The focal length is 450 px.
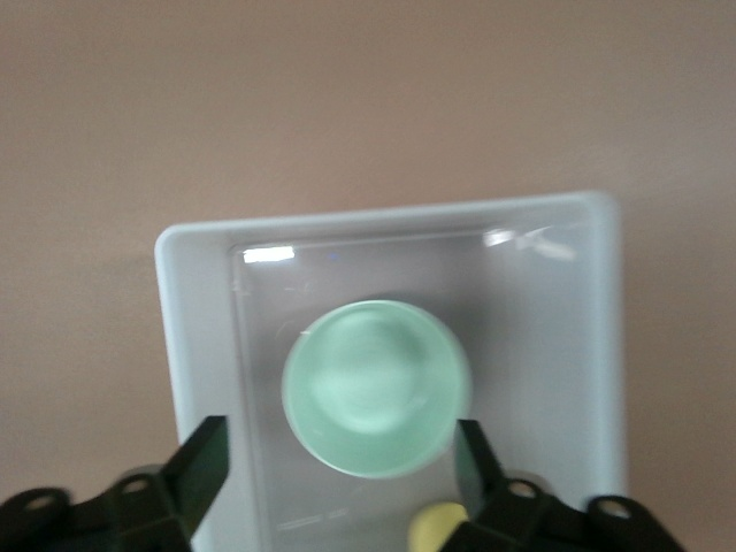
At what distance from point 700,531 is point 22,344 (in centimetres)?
56.4

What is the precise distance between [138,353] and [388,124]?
25.6cm

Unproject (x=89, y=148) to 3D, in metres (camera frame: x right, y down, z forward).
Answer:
(-0.207, -0.097, 0.323)

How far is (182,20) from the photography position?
0.32 meters

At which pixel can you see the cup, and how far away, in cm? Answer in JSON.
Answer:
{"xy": [436, 527], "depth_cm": 33.8}

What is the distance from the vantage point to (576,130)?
344 millimetres

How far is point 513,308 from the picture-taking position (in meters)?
0.35

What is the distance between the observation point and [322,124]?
0.33 metres

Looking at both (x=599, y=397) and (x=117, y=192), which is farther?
(x=599, y=397)

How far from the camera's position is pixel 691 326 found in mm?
361

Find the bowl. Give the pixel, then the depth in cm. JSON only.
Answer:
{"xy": [374, 385], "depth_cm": 34.9}

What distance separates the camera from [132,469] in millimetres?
341

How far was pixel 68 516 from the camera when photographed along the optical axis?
10.1cm

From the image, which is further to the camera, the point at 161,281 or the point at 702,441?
the point at 702,441

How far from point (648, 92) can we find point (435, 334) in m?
0.25

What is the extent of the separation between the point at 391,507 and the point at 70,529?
0.30 m

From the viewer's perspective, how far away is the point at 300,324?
1.119 ft

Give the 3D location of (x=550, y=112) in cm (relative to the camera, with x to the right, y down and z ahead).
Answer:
(13.8, -13.0, 34.1)

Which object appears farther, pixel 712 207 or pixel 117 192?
pixel 712 207
